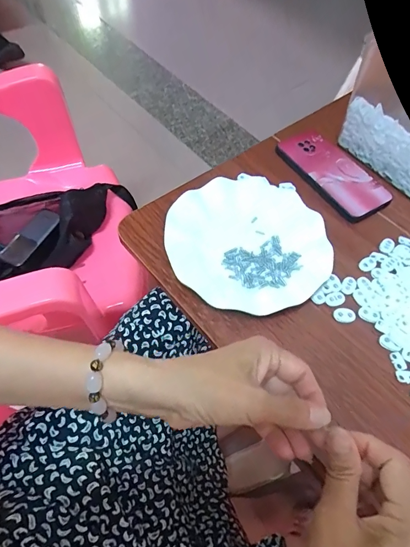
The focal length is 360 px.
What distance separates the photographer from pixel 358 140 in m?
0.513

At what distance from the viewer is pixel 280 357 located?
0.903 ft

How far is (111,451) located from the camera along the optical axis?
16.61 inches

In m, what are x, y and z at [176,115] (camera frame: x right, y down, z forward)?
(-0.115, -0.642, 1.440)

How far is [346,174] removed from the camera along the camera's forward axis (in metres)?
0.496

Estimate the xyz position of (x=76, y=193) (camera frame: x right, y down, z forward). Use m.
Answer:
(-0.249, -0.155, 0.689)

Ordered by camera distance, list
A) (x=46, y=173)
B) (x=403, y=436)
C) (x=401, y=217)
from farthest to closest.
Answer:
(x=46, y=173), (x=401, y=217), (x=403, y=436)

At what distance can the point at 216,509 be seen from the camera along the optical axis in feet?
1.602

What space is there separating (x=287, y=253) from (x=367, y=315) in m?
0.110

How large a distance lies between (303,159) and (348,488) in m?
0.409

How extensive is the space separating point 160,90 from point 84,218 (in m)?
1.039

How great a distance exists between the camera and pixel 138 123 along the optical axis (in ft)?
4.349

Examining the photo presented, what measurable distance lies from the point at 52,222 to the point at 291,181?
451 mm

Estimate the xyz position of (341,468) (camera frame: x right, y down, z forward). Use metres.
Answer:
(0.093, 0.133, 0.243)

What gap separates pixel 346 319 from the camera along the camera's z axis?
15.06 inches

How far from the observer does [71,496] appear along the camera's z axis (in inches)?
14.96

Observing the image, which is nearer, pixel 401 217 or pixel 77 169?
pixel 401 217

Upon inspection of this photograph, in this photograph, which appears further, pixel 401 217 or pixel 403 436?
pixel 401 217

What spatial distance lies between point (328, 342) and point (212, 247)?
0.544ft

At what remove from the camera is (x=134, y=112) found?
1.296 meters

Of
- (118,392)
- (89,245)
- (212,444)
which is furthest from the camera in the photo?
(89,245)

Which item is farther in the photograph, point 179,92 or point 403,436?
point 179,92

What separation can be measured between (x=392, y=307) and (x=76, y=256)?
0.532 m
